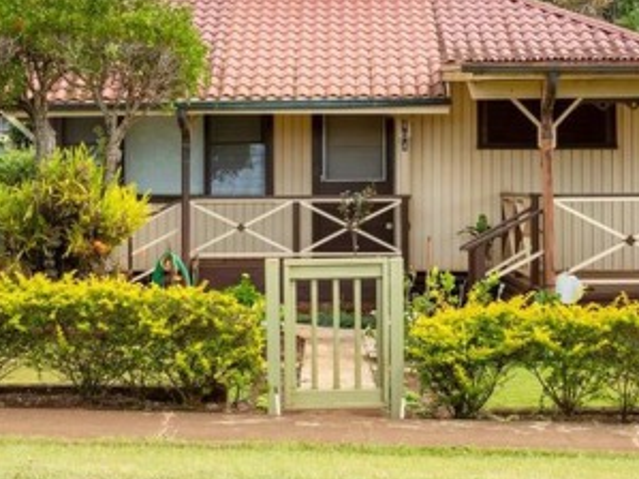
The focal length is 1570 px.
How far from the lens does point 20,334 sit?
1232 cm

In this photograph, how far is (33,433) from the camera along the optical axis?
450 inches

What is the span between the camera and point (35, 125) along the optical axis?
1684cm

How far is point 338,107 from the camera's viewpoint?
19778 mm

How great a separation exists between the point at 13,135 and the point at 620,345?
1742 centimetres

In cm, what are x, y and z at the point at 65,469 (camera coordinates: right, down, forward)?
(-154, 139, 966)

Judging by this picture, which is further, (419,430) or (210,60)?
(210,60)

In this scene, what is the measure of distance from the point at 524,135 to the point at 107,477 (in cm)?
1206

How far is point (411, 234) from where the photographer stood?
66.6 ft

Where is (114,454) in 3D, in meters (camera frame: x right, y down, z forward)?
(-1.35, 1.41, 10.46)

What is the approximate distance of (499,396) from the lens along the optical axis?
13.5 m

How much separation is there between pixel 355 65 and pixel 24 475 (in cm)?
1221

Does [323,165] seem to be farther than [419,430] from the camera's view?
Yes

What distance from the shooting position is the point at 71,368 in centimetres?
1258

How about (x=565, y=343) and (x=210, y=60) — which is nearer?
(x=565, y=343)

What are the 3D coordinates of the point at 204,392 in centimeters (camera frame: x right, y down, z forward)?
(-91, 121, 1257)

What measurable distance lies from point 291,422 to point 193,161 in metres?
9.13

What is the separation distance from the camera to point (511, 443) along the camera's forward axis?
1111 cm

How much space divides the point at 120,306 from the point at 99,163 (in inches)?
256

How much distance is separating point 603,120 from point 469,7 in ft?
10.8

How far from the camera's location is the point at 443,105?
64.3ft
